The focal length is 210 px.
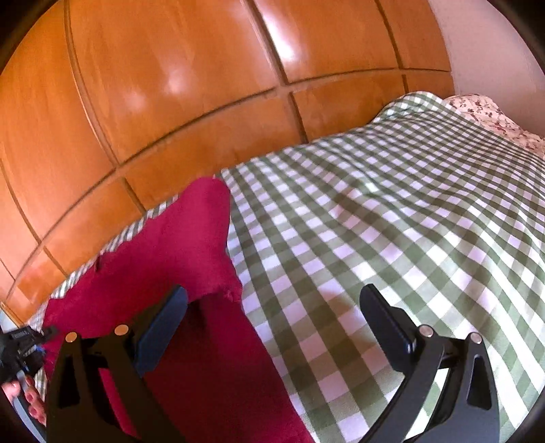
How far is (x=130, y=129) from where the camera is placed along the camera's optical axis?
0.30 m

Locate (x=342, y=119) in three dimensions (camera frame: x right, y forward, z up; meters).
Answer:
(0.166, 0.423, 0.255)

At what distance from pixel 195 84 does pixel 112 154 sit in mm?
216

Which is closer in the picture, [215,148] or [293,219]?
[293,219]

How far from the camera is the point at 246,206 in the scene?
0.25 meters

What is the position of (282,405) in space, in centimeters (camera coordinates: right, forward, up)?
(0.6, 8.3, -9.6)

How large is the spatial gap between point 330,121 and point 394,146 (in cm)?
19.0

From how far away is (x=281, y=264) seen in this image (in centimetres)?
16.2

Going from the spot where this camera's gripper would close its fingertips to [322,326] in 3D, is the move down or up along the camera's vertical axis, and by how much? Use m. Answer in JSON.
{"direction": "down", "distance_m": 0.022}

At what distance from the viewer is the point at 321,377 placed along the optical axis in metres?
0.09

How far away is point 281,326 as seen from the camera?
4.90 inches

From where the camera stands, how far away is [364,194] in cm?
21.2

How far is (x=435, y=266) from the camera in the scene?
0.11 metres

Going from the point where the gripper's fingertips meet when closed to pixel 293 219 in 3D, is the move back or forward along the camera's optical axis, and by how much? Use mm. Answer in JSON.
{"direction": "forward", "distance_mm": 75}

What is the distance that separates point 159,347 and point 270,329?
0.247 feet

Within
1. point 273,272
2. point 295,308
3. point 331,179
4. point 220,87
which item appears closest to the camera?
point 295,308

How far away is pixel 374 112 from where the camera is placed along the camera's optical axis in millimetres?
430

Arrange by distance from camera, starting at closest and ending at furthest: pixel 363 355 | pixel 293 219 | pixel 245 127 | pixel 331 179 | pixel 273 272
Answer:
pixel 363 355 < pixel 273 272 < pixel 293 219 < pixel 331 179 < pixel 245 127

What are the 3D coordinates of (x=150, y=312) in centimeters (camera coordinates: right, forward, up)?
(-5.4, 7.6, -3.7)

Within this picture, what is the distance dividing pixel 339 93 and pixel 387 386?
1.667ft

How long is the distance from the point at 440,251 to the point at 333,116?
403 millimetres

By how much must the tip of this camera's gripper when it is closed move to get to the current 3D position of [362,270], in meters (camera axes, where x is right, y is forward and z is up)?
(0.062, 0.005, 0.007)

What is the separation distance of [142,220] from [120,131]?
0.19m

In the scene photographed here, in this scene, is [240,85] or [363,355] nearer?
[363,355]

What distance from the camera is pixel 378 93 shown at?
40.4cm

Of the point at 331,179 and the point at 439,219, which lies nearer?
the point at 439,219

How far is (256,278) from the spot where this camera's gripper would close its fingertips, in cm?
3.8
